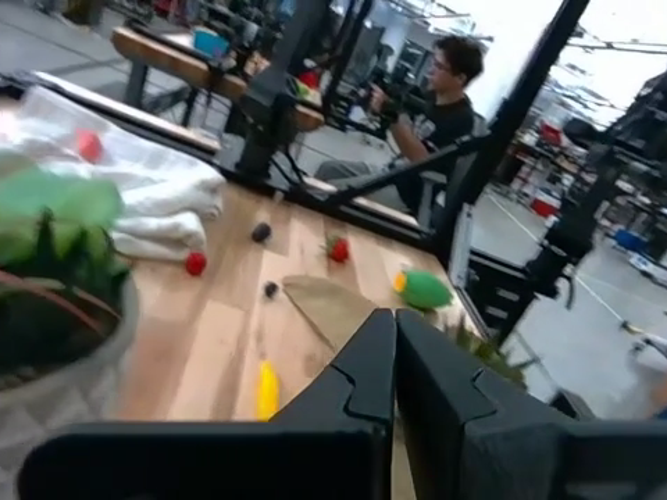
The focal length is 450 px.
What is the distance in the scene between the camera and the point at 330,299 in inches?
20.78

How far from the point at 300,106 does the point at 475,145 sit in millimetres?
301

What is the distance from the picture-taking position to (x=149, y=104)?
1.926 m

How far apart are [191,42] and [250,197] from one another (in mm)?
1632

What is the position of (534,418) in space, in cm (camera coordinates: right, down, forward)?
(2.6, 2.2, 5.7)

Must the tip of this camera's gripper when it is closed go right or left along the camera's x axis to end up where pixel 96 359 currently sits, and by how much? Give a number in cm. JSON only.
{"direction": "left", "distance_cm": 10.3}

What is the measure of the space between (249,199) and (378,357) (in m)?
0.653

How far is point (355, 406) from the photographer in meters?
0.061

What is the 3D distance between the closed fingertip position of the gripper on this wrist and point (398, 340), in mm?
22

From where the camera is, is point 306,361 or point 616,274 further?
point 616,274

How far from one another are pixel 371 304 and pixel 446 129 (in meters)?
1.823

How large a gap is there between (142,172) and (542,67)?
61.6 centimetres

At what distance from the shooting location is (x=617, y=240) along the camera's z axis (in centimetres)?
460.9

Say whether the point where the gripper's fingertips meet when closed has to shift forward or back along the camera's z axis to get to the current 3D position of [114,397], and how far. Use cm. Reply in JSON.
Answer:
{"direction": "forward", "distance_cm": 9.0}

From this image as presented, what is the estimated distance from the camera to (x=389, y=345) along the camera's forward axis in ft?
0.272

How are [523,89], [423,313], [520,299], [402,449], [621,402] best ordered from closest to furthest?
[402,449] < [423,313] < [523,89] < [520,299] < [621,402]

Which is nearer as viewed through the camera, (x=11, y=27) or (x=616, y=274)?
(x=11, y=27)

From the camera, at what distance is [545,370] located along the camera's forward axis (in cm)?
268.5

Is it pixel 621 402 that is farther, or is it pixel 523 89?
pixel 621 402

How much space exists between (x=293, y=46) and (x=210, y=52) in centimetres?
137.0

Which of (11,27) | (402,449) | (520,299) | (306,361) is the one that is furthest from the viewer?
(11,27)

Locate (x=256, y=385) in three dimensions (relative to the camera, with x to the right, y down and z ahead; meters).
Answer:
(-0.063, 0.111, 0.371)

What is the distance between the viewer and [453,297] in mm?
625

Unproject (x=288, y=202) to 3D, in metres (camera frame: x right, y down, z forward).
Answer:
(-0.075, -0.081, 0.770)

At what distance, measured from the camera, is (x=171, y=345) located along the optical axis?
374mm

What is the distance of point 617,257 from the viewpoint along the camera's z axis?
478.9 centimetres

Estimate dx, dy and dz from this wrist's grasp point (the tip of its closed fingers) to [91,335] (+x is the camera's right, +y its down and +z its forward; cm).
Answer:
(-10.2, 1.0, 5.4)
